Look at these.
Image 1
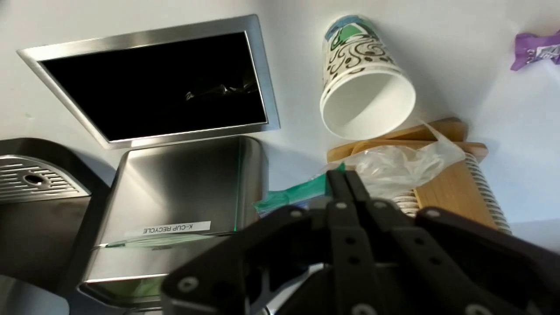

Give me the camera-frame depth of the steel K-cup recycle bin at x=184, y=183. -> about 0.465 m
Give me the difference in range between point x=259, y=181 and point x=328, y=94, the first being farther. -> about 0.201 m
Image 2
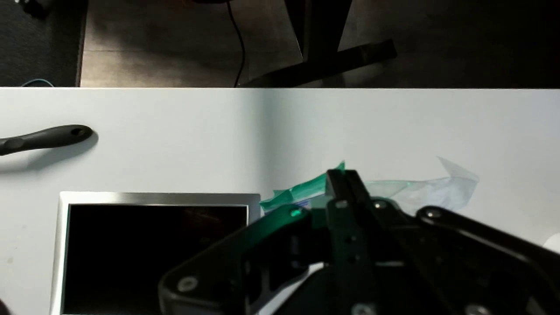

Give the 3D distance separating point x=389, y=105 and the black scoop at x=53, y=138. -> about 0.470 m
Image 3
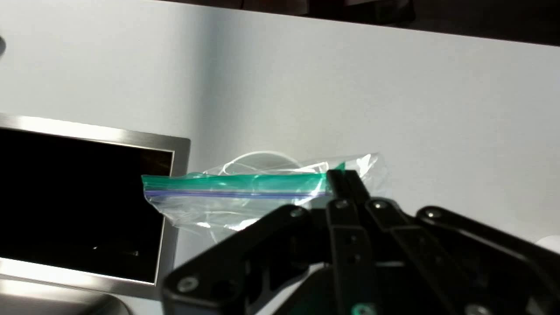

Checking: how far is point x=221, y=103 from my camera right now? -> about 0.364 m
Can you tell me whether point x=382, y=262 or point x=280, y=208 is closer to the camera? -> point x=382, y=262
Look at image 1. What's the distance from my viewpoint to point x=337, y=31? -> about 0.343 m
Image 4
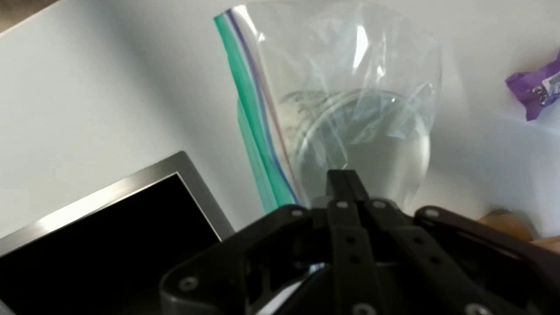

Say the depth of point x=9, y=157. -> about 0.302 m
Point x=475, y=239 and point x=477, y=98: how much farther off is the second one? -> about 0.202 m
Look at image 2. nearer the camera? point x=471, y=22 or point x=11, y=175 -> point x=11, y=175
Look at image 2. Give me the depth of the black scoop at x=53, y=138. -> about 0.443 m
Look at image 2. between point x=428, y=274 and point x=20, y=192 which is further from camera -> point x=20, y=192
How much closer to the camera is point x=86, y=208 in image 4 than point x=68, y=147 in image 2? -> 0.144 m
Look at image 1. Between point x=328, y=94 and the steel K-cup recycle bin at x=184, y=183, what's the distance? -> about 0.272 m
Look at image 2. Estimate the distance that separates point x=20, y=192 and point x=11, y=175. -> about 0.028 m
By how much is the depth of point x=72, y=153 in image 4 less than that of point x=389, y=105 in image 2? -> 0.151 m
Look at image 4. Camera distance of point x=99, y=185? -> about 0.317 m
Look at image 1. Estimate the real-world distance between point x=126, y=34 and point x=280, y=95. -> about 0.200 m
